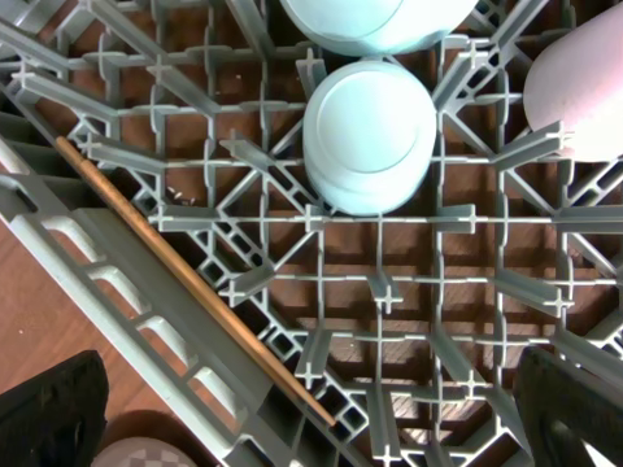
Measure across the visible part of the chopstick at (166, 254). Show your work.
Physical size ≈ 26.5 cm
Edges: (56, 137), (323, 421)
Size in pixels = √((323 − 56)² + (421 − 137)²) = 390 px
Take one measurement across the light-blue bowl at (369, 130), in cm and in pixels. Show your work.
Physical size ≈ 5.6 cm
Edges: (303, 137), (434, 137)
Size in pixels = 434 − 303 = 131 px
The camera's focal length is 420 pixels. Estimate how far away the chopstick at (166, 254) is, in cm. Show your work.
Depth = focal length × physical size / size in pixels = 420 × 26.5 / 390 = 28.5 cm
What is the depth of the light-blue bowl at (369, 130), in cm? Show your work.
Depth = focal length × physical size / size in pixels = 420 × 5.6 / 131 = 18.0 cm
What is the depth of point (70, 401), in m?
0.08
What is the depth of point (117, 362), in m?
0.31
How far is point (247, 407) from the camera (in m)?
0.24
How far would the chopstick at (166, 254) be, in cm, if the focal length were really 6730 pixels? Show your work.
Depth = focal length × physical size / size in pixels = 6730 × 26.5 / 390 = 457.3 cm
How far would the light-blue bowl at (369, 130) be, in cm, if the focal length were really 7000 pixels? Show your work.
Depth = focal length × physical size / size in pixels = 7000 × 5.6 / 131 = 299.2 cm
